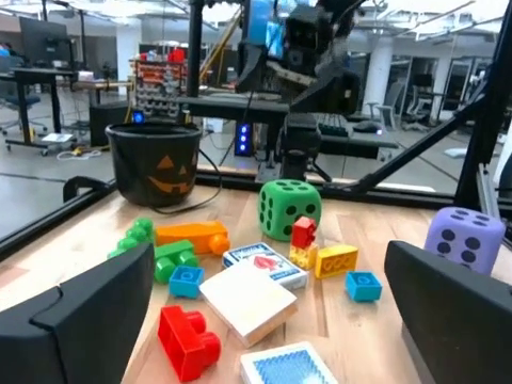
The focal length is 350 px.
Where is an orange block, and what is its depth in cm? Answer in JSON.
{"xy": [207, 233], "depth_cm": 49.4}
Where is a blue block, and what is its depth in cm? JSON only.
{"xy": [363, 286], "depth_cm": 40.4}
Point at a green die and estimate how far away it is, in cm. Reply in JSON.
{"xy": [289, 201], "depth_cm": 51.8}
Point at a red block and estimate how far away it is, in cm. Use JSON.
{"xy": [304, 225], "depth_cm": 45.5}
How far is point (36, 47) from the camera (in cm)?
387.3
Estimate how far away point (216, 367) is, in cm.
30.7
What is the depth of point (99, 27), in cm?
486.7
